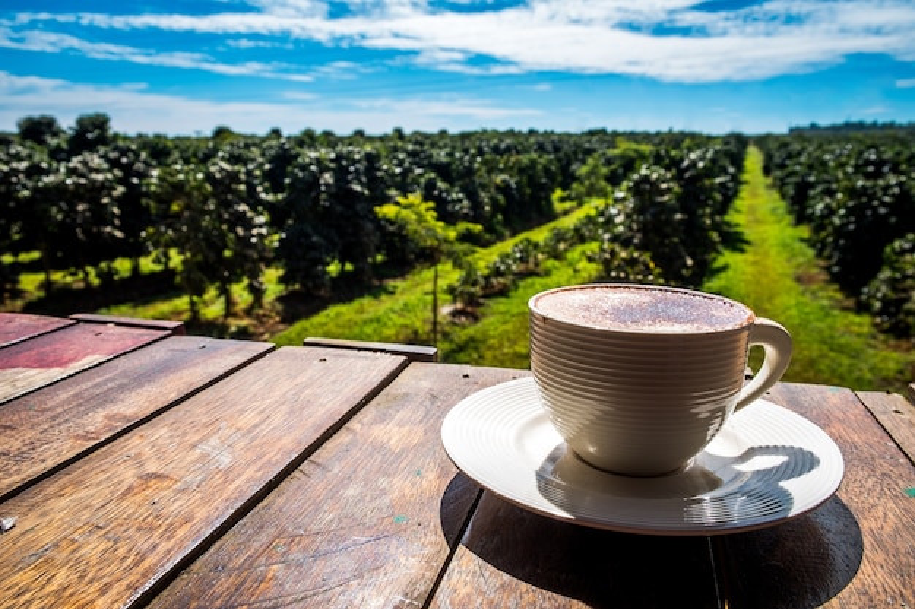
**Question:** Check whether the width of the white coffee cup is under 0.07 metres.
**Answer:** No.

**Question:** The white saucer is how far from the camera? (in metres) Leave out the unit.
**Answer:** 0.279

**Question:** The white saucer: how long? (in metres) Leave out the unit.
**Answer:** 0.160

